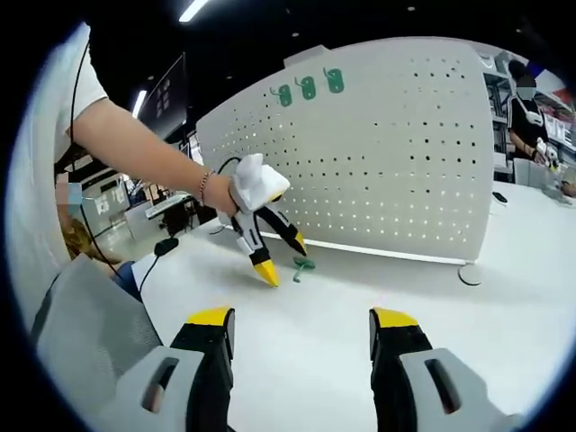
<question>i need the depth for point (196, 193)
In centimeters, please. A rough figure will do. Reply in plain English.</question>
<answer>Point (196, 193) sits 29cm from the camera.</answer>
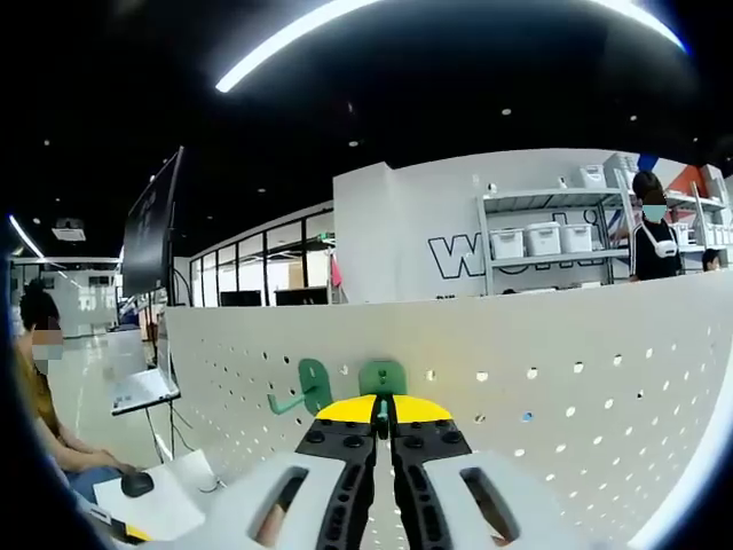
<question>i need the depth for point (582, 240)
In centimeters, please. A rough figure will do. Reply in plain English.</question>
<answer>Point (582, 240) sits 148cm from the camera.</answer>
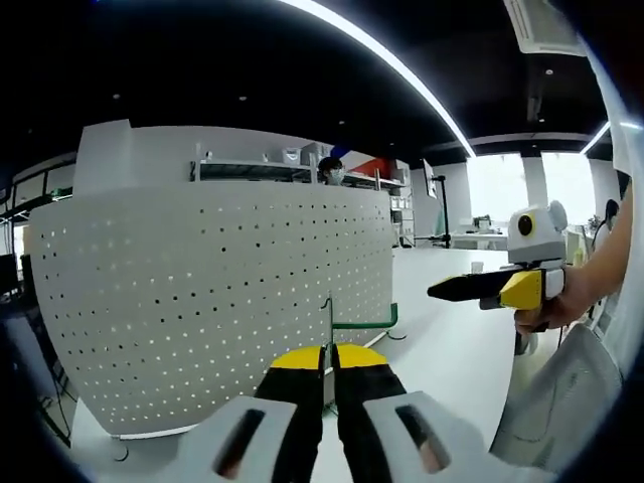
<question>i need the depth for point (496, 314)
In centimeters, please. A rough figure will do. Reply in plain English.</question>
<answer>Point (496, 314) sits 48cm from the camera.</answer>
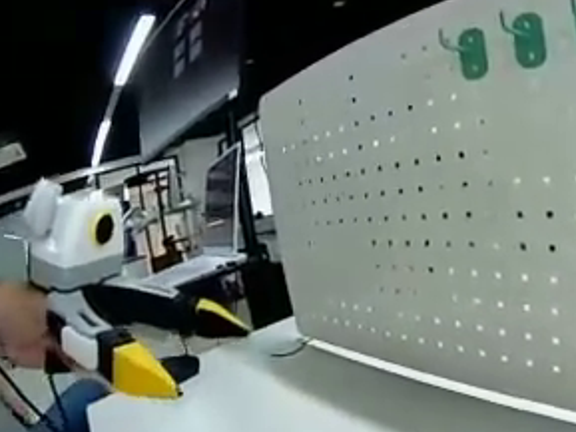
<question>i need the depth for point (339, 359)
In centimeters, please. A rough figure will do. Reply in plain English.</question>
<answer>Point (339, 359) sits 53cm from the camera.</answer>
